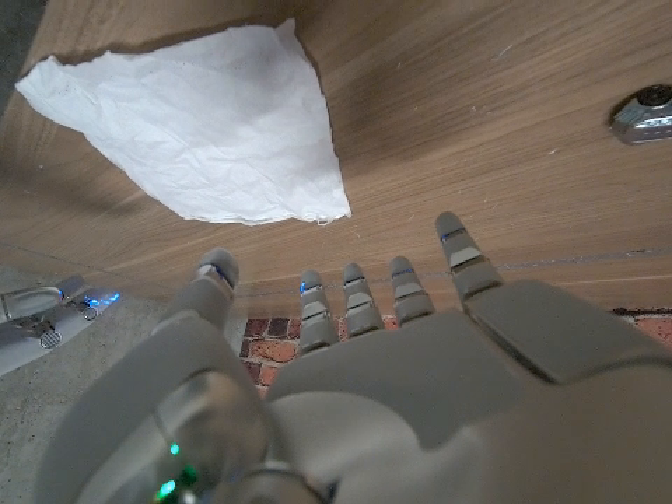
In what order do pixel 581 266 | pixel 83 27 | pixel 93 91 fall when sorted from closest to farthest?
pixel 83 27 → pixel 93 91 → pixel 581 266

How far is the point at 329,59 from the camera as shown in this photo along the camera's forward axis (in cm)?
16.8

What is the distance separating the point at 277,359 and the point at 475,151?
2.834 ft

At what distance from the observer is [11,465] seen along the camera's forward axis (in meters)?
0.632

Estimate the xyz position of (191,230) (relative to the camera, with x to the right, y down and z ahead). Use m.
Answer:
(-0.188, -0.025, 0.392)

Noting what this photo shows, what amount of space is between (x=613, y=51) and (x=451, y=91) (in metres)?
0.071

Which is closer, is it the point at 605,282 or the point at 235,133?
the point at 235,133

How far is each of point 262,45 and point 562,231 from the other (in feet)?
1.046

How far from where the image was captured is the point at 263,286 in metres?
0.631

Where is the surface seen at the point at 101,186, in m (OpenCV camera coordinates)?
(-0.242, -0.061, 0.308)

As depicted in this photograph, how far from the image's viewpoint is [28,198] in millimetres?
346

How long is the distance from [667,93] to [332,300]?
1.905 feet

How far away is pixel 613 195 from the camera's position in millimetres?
264

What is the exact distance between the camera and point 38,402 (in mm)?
682

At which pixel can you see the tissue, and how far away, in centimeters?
(206, 126), 21.6 centimeters

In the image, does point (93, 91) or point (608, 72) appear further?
point (93, 91)

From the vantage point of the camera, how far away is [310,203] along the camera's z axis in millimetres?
301

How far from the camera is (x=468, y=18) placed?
0.147 metres
